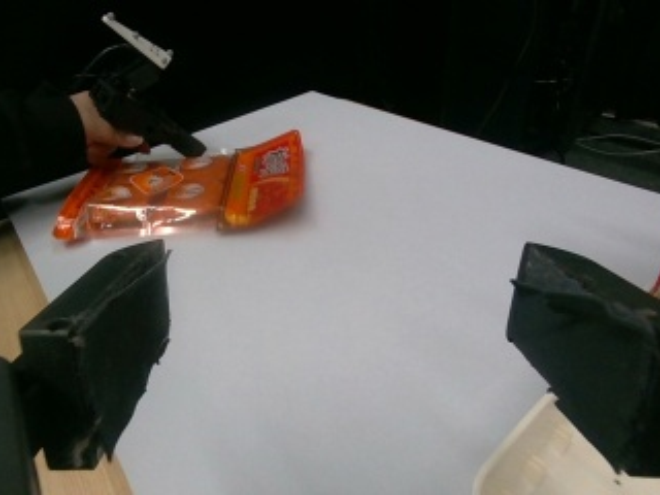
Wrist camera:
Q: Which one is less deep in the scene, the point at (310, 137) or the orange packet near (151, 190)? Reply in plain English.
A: The orange packet near (151, 190) sits closer.
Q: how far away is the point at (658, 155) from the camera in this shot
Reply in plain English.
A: The point at (658, 155) sits about 180.1 centimeters away.
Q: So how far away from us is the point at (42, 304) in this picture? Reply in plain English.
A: It's 37.4 centimeters away.
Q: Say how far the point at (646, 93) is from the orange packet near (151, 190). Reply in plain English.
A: Best guess: 217.7 centimeters.
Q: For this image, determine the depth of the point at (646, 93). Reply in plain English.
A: Close to 195.2 centimeters.
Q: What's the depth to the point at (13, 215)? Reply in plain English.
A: Approximately 49.1 centimeters.
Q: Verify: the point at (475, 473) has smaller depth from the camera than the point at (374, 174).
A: yes
